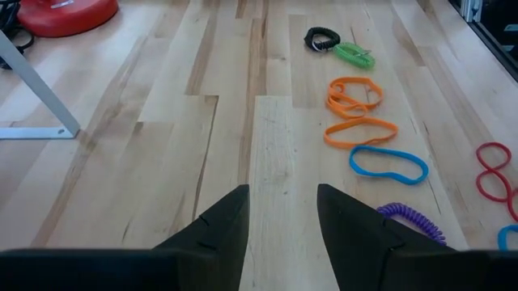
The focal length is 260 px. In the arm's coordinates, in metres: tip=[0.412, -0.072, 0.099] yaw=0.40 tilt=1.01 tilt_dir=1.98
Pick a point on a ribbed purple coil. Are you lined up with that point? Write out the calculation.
Ribbed purple coil: pixel (413, 220)
Going straight down, the gripper lands at: (277, 264)
Error right in the image ≈ 0.112 m
Error up in the image ≈ 0.031 m
Image right, in the arm's axes = (cos(yaw), sin(yaw)) = (cos(0.40), sin(0.40)) = (0.921, 0.389)
Image up, in the arm's axes = (-sin(yaw), cos(yaw)) = (-0.389, 0.921)
Move = error right × image right + error up × image up = 0.112 × (0.921, 0.389) + 0.031 × (-0.389, 0.921) = (0.091, 0.072) m
Goal = tip + move = (0.412, -0.072) + (0.091, 0.072) = (0.503, 0.000) m
Length of the move = √(0.091² + 0.072²) = 0.116 m
Lined up (within 0.02 m)? 0.116 ≥ 0.02, so no
